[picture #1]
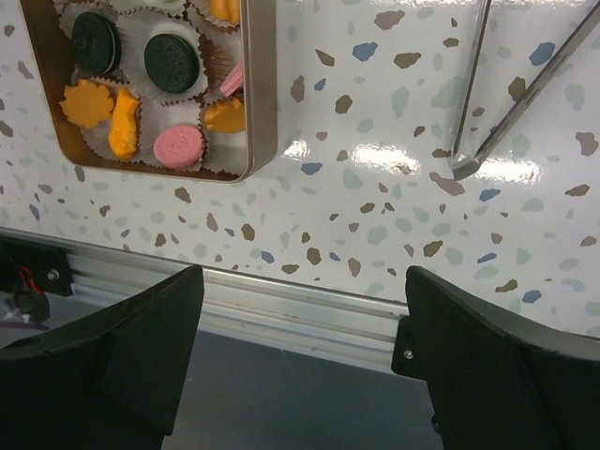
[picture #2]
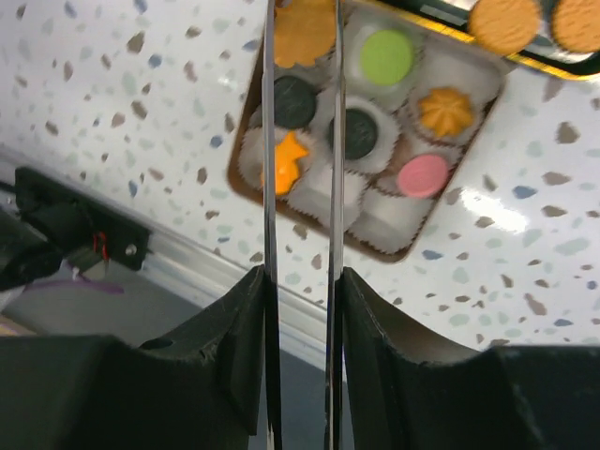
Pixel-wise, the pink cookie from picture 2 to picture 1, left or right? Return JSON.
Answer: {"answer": "left"}
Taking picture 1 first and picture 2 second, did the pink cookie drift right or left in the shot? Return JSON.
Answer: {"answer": "right"}
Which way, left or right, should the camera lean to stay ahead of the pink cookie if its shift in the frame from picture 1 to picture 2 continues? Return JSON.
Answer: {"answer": "right"}
